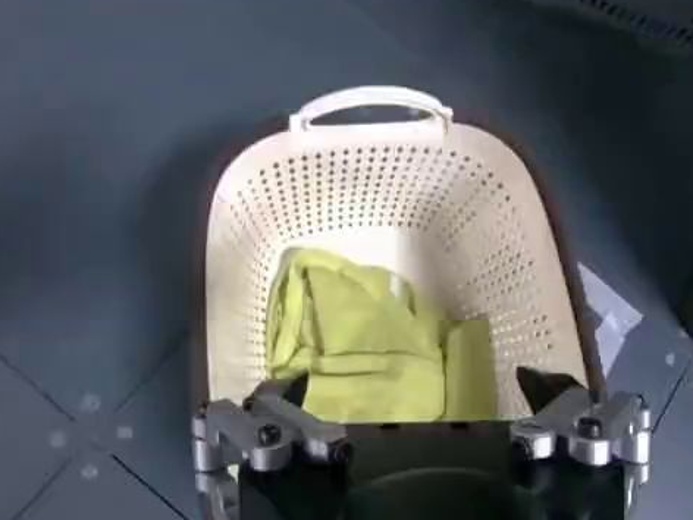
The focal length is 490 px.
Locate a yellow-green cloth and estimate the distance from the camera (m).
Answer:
(357, 338), 0.555 m

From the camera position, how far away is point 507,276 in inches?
19.32

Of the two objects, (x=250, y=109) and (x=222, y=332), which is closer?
(x=222, y=332)

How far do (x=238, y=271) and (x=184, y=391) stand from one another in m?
0.186

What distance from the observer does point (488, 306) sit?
54.6 cm

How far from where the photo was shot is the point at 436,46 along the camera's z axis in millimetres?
728

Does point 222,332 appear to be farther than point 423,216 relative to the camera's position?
No

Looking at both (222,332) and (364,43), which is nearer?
(222,332)

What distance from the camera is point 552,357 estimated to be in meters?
0.410

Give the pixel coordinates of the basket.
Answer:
(395, 182)

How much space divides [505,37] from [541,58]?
64 millimetres

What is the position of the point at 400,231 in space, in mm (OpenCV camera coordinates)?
(70, -36, 616)

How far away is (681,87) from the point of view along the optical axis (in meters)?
0.729

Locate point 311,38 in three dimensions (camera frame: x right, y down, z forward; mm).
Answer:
(-49, -326, 721)

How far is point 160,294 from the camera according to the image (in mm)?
601

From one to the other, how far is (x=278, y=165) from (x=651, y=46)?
693 millimetres

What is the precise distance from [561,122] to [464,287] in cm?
31.8

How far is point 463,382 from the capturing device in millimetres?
519

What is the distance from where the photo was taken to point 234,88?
69.0 cm
